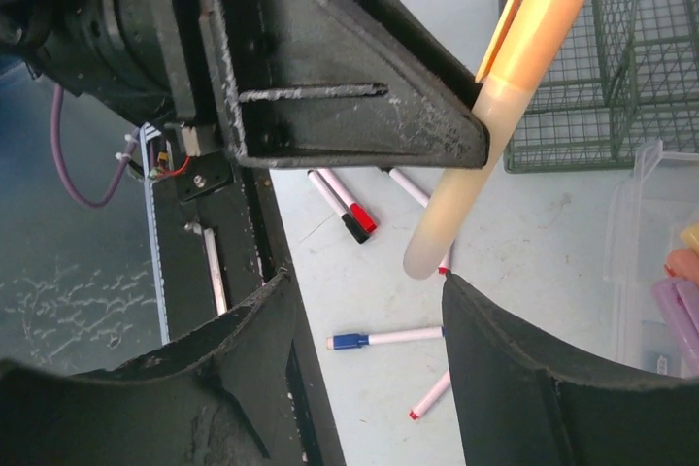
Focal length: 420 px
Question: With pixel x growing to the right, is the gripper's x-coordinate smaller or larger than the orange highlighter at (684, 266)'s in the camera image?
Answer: smaller

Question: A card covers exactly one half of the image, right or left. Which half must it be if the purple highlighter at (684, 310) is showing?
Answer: left

